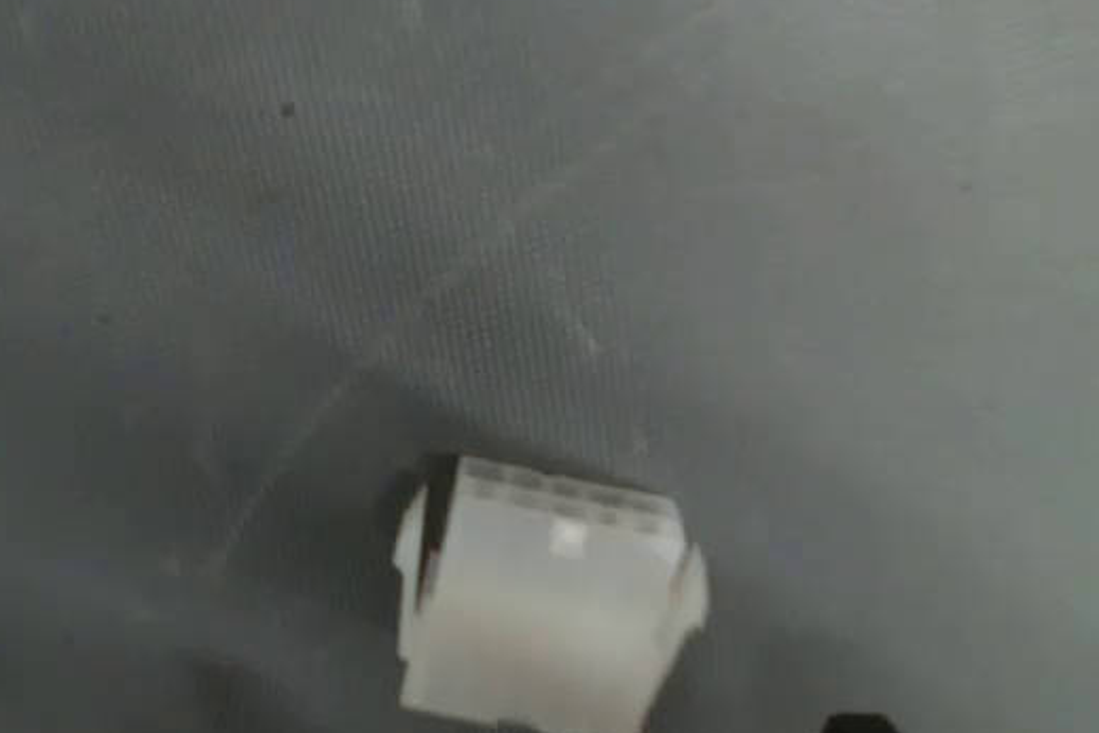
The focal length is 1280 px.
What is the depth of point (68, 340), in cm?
13.0
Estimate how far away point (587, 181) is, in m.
0.12
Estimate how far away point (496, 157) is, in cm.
12.0
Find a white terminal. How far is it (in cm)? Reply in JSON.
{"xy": [553, 592], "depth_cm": 12.7}
